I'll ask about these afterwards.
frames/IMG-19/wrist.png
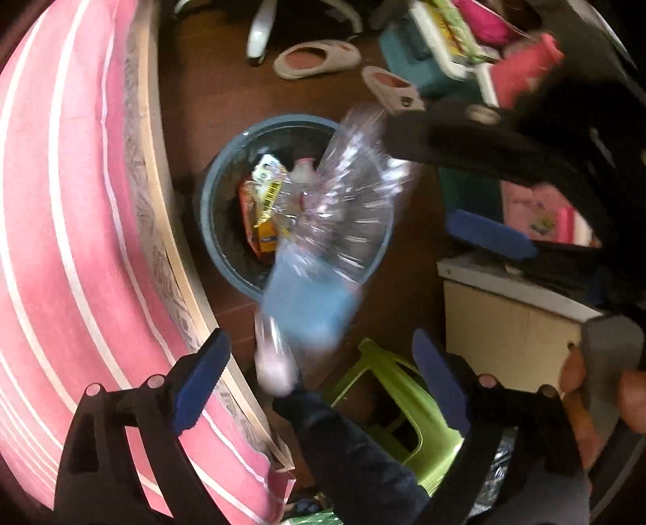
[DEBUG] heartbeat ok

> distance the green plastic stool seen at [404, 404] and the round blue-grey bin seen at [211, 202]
About 572 mm, straight-line.
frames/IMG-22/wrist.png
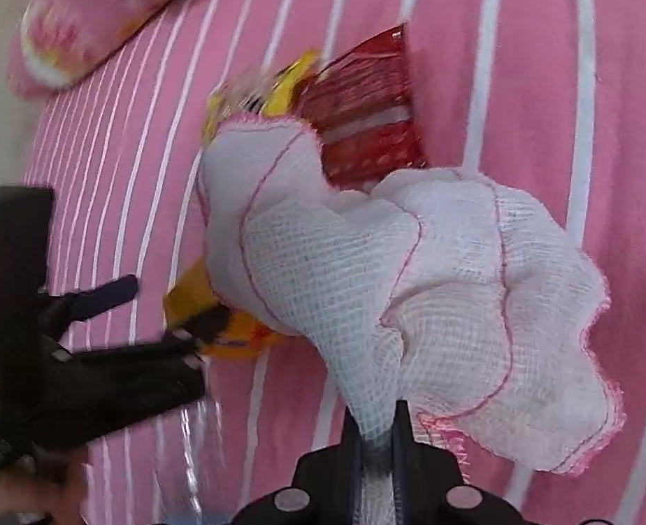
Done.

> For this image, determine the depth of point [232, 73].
Estimated at 376 mm.
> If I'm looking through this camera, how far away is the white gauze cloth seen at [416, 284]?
Approximately 128 mm.
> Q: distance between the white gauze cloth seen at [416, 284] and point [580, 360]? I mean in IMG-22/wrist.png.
My estimate is 69 mm.
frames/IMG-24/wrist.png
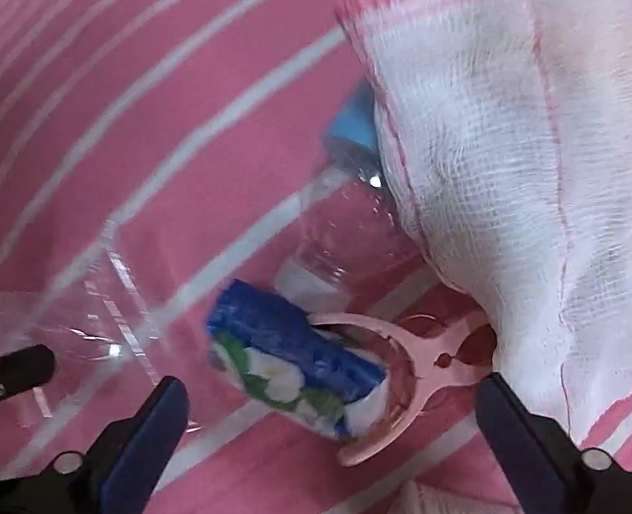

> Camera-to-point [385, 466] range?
Depth: 155 mm.
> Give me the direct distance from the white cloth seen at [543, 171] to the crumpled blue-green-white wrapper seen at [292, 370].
The distance is about 100 mm.
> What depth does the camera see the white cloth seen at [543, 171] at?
Somewhere near 93 mm.
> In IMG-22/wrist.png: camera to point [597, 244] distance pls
It's 183 mm away.
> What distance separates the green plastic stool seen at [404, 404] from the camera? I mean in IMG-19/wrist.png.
Looks like 494 mm.
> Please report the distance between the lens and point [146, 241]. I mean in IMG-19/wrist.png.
245 mm from the camera.
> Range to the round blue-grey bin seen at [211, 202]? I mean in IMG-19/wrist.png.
It's 278 mm away.
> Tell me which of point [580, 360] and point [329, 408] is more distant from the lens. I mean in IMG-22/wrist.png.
I think point [329, 408].
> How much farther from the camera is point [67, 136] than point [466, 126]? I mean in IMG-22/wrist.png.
Point [67, 136] sits 454 mm further back.
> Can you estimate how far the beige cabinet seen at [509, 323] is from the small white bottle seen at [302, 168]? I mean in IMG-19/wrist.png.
Roughly 640 mm.
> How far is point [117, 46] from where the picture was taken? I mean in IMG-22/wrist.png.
Point [117, 46] sits about 584 mm away.
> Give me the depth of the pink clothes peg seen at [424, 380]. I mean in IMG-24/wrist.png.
137 mm or so.
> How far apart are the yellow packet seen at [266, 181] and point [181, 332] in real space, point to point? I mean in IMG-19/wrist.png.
roughly 261 mm
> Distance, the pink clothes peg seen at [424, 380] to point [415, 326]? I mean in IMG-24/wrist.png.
30 mm
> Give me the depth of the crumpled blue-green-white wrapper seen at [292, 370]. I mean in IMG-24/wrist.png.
About 129 mm.
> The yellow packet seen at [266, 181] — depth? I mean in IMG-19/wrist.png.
Looks like 378 mm.
